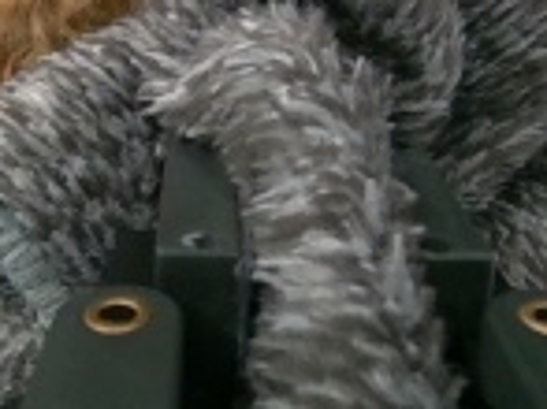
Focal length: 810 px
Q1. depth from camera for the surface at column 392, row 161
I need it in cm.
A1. 9.5 centimetres

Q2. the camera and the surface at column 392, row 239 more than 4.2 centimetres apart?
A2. yes

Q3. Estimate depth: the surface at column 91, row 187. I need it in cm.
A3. 9.5 centimetres

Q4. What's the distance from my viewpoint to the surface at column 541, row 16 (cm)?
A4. 10.0 centimetres

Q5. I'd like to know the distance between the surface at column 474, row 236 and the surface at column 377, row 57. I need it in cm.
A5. 2.7 centimetres

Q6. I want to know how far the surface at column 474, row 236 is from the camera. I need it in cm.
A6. 8.2 centimetres

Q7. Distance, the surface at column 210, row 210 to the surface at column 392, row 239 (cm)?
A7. 1.8 centimetres

